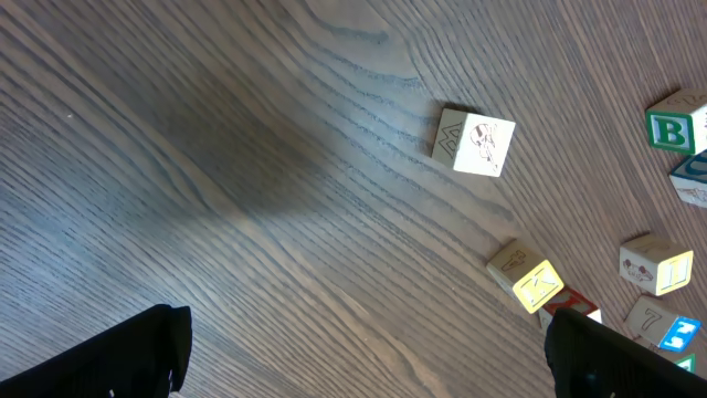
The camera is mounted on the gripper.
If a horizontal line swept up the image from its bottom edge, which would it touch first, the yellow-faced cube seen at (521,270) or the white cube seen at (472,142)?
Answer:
the yellow-faced cube
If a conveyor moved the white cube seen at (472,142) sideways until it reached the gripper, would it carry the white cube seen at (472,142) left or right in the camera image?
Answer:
left
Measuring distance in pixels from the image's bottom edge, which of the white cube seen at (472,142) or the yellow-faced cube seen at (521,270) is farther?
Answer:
the white cube
